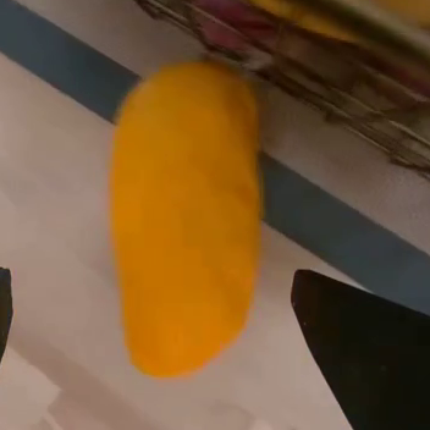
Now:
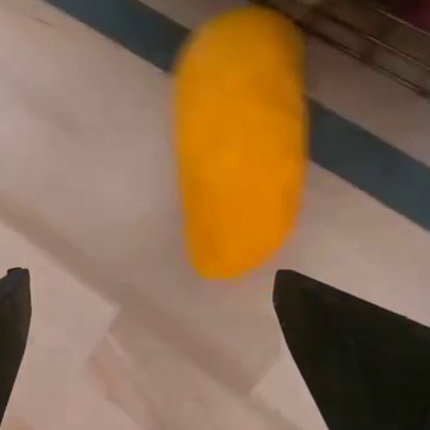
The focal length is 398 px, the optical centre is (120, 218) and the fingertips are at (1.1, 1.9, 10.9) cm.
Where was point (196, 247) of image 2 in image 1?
[131, 345]
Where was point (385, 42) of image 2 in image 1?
[357, 97]
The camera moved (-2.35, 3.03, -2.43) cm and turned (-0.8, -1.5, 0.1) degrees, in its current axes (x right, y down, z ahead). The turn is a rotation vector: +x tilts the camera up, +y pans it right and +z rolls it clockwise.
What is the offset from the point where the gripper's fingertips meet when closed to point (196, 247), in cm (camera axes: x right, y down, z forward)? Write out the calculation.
Same point in image 1: (131, 345)
Lens distortion: small
With the camera's turn undone = (131, 345) rotated by (0.8, 1.5, -0.1) degrees = (142, 339)
Disparity in y = 339 − 247 = 92 px
Pixels from centre = 339 − 218 = 121 px
Depth = (focal length × move down − pixels from centre × move ahead) / disparity = (398 × 3.03 − 121 × (-2.43)) / 92 = (1205.94 − (-294.03)) / 92 = 1499.97 / 92 = 16.3 cm
Right of the camera = (x − centre x) × depth / focal length = (196 − 120) × 16.3 / 398 = 3.1 cm
Down from the camera = (y − centre y) × depth / focal length = (247 − 218) × 16.3 / 398 = 1.2 cm
Offset = (right, down, depth) − fingertips = (3.1, 1.2, 16.3) − (1.1, 1.9, 10.9) = (2.0, -0.7, 5.4) cm
Between the fingers? no
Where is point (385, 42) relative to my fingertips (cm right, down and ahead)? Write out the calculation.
Same point in image 1: (357, 97)
Lens distortion: small
With the camera's turn undone = (357, 97) rotated by (0.8, 1.5, -0.1) degrees = (372, 88)
Disparity in y = 88 − 42 = 46 px
Pixels from centre = 88 − 218 = -130 px
Depth = (focal length × move down − pixels from centre × move ahead) / disparity = (398 × 3.03 − (-130) × (-2.43)) / 46 = (1205.94 − 315.9) / 46 = 890.04 / 46 = 19.3 cm
Right of the camera ≈ 13.0 cm
Down from the camera ≈ -8.7 cm
Offset = (right, down, depth) − fingertips = (13.0, -8.7, 19.3) − (1.1, 1.9, 10.9) = (11.9, -10.6, 8.4) cm
Between the fingers? no
